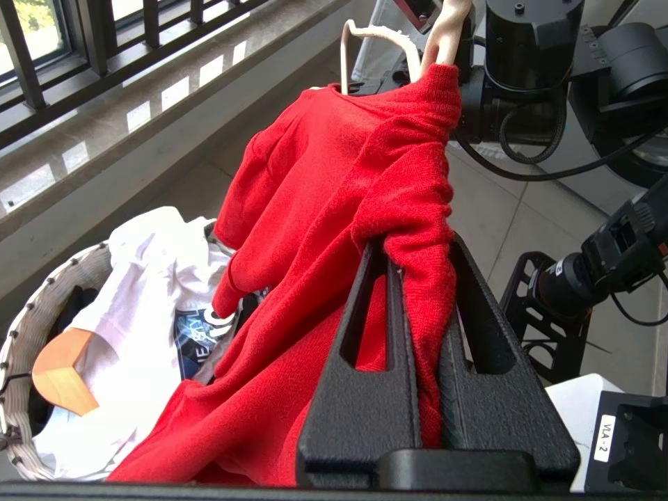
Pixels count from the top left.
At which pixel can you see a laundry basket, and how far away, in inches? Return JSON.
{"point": [26, 333], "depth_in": 24.5}
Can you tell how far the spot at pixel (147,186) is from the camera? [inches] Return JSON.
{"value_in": 42.4}
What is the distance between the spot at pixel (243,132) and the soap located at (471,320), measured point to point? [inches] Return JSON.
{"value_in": null}
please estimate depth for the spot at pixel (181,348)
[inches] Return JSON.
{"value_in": 25.1}
